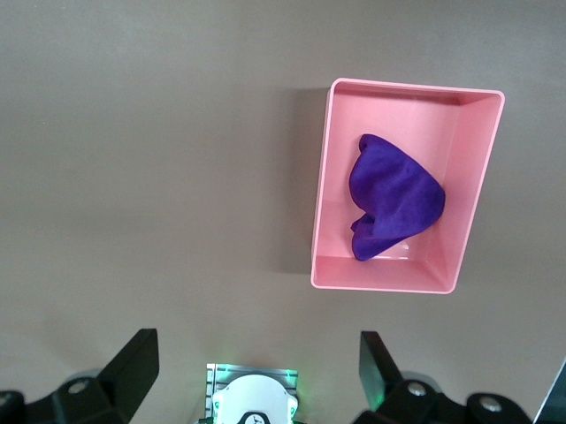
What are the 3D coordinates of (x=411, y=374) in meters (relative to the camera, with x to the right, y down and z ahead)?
(0.279, 0.355, 0.750)

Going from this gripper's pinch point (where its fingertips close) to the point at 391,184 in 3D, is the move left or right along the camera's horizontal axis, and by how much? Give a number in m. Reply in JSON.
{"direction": "right", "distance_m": 0.187}

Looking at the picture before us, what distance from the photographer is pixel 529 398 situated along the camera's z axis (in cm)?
77.8

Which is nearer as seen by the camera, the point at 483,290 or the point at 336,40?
the point at 336,40

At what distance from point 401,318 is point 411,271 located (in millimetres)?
138

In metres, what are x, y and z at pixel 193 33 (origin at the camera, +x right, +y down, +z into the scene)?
(-0.141, -0.276, 0.519)

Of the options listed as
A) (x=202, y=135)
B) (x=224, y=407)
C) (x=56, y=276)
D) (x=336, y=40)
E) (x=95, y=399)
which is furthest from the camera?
(x=224, y=407)

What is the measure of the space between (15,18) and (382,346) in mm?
675

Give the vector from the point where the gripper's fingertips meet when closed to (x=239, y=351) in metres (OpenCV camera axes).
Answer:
(-0.087, 0.232, 0.559)

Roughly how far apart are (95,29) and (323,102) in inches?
14.46

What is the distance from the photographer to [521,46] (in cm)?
53.3

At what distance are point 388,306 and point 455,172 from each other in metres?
0.294

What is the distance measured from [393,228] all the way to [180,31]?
1.511 feet

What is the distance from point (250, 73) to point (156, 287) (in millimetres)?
436

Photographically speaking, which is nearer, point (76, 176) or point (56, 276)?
point (76, 176)

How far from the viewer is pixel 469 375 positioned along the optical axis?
2.472 feet

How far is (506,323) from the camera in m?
0.708

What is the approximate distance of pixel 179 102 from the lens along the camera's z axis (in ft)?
1.811

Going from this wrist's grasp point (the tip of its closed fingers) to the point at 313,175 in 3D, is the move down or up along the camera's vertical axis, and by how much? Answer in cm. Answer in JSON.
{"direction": "up", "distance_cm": 12.6}

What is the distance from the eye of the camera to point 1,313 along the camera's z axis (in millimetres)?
681

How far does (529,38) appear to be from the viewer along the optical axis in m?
0.529

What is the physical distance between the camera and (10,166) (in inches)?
22.93

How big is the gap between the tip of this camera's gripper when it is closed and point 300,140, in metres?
0.453

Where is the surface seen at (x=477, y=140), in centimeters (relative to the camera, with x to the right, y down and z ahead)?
(28.9, -10.9, 51.1)

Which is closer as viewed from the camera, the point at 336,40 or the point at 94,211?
the point at 336,40

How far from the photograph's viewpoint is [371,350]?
12.8 cm

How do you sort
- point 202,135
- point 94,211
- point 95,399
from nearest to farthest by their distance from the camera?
1. point 95,399
2. point 202,135
3. point 94,211
